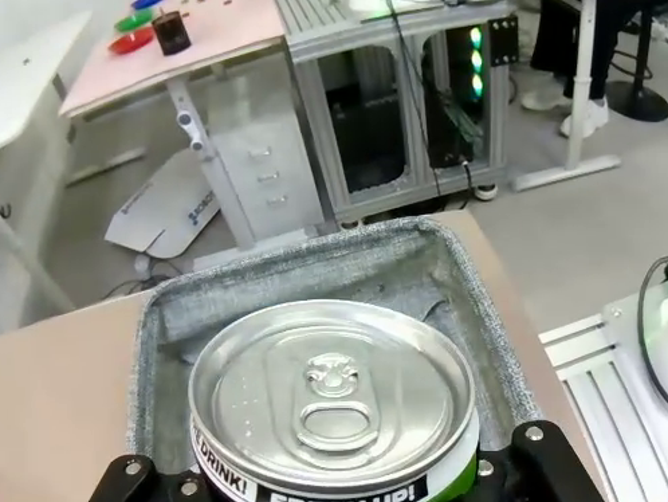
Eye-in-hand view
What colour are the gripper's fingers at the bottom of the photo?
The gripper's fingers are black.
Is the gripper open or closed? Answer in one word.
Open
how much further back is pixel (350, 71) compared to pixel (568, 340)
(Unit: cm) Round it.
130
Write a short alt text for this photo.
A wrist camera looks down on the top of a drink can held over a grey fabric bin in a workshop or lab.
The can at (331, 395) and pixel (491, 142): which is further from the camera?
pixel (491, 142)
